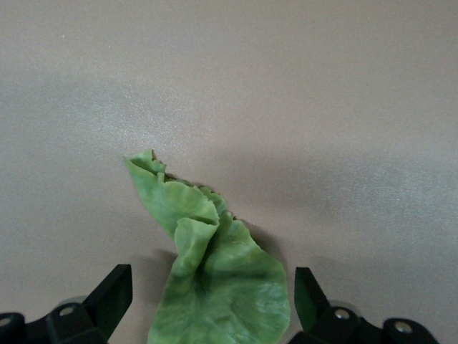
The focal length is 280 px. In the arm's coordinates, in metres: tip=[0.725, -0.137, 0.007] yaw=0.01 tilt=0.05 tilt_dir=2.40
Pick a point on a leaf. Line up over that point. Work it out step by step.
Leaf: at (215, 279)
Where the gripper would land: (213, 280)
Offset right in the picture ≈ 0.001 m
Offset up in the picture ≈ 0.000 m
Picture right, in the arm's axes = (cos(yaw), sin(yaw)) = (cos(0.01), sin(0.01)) = (1.000, 0.010)
Picture up, in the arm's axes = (-sin(yaw), cos(yaw)) = (-0.010, 1.000)
Move = offset right × picture right + offset up × picture up = 0.001 × (1.000, 0.010) + 0.000 × (-0.010, 1.000) = (0.001, 0.000) m
Goal = tip + move = (0.725, -0.137) + (0.001, 0.000) = (0.726, -0.137) m
Distance to move = √(0.001² + 0.000²) = 0.001 m
Lined up before moving (within 0.02 m)? 0.001 < 0.02, so yes
